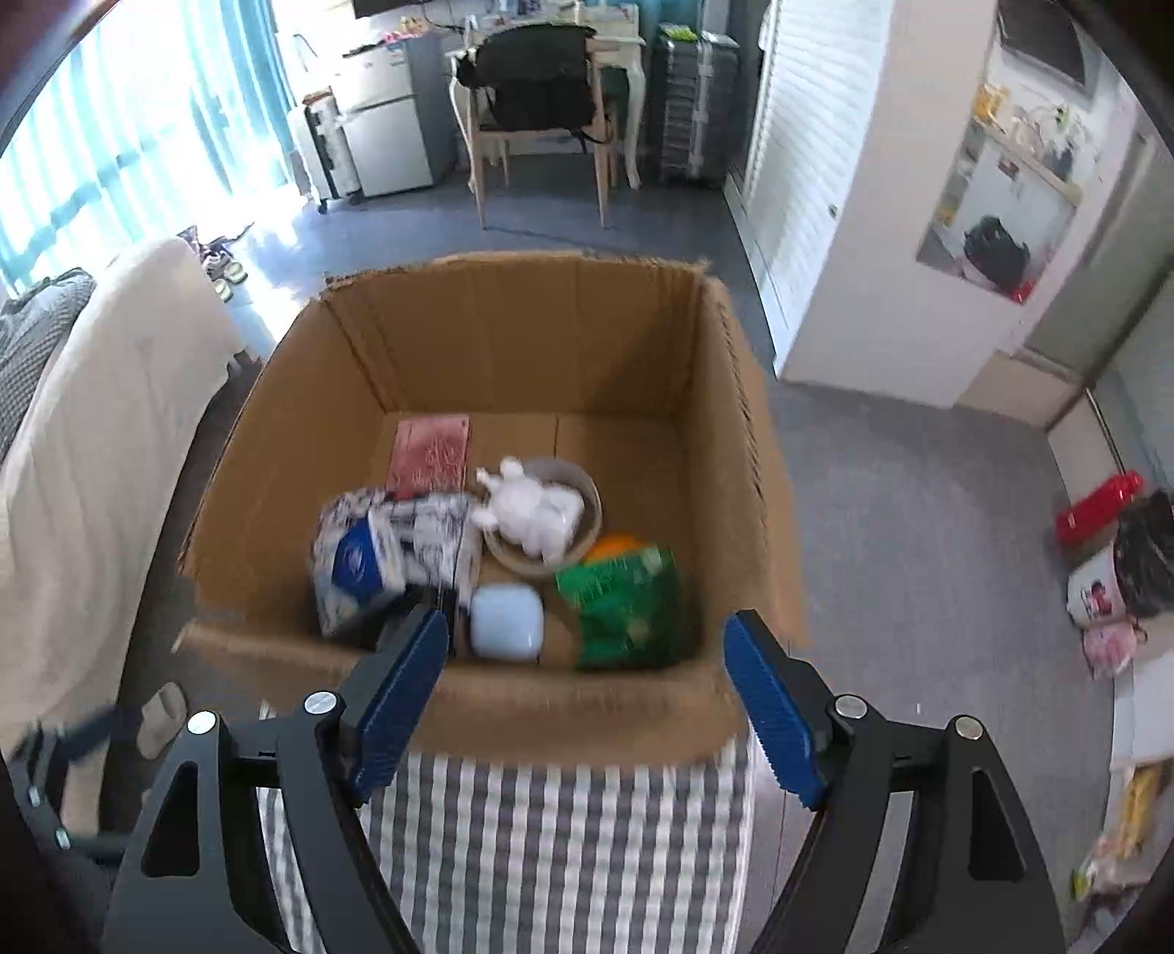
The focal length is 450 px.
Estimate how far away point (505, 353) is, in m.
0.31
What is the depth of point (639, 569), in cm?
25.5
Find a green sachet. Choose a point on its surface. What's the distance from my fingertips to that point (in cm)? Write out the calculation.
Where the fingertips would meet: at (586, 620), depth ≈ 12.9 cm
Green sachet: at (625, 601), depth ≈ 25.2 cm
Ahead = object depth - fingertip depth = 25.2 - 12.9 = 12.3 cm
Right of the fingertips ≈ 2.3 cm
Down from the fingertips ≈ 2.4 cm
Distance = sqrt(ahead^2 + right^2 + down^2) = sqrt(12.3^2 + 2.3^2 + 2.4^2) = 12.7 cm
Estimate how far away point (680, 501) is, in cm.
32.3
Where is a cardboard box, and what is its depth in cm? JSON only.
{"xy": [621, 369], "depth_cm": 31.7}
